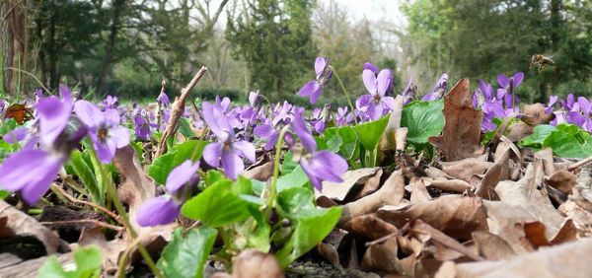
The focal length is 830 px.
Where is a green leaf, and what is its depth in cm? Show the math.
Location: (304, 223)
Edge pixels: (287, 265), (310, 190)
Apparent size = √((310 - 287)² + (265 - 190)²) = 78 px
Actual size ≈ 2.2 cm
Distance = focal length × actual size / apparent size = 830 × 2.2 / 78 = 23.4 cm
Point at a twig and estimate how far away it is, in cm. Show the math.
Location: (178, 112)
Edge pixels: (154, 158), (201, 67)
Apparent size = √((201 - 154)² + (158 - 67)²) = 102 px
Actual size ≈ 4.1 cm
Distance = focal length × actual size / apparent size = 830 × 4.1 / 102 = 33.4 cm
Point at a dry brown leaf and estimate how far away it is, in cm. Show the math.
Location: (442, 215)
Edge pixels: (378, 212), (485, 217)
Apparent size = √((485 - 378)² + (217 - 212)²) = 107 px
Actual size ≈ 3.3 cm
Distance = focal length × actual size / apparent size = 830 × 3.3 / 107 = 25.6 cm
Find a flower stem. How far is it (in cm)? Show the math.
Location: (275, 172)
Edge pixels: (267, 219), (284, 126)
Apparent size = √((284 - 267)² + (219 - 126)²) = 95 px
Actual size ≈ 2.6 cm
Distance = focal length × actual size / apparent size = 830 × 2.6 / 95 = 22.7 cm
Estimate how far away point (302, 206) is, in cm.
24.3
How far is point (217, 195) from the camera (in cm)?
22.7
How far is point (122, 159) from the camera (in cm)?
29.7
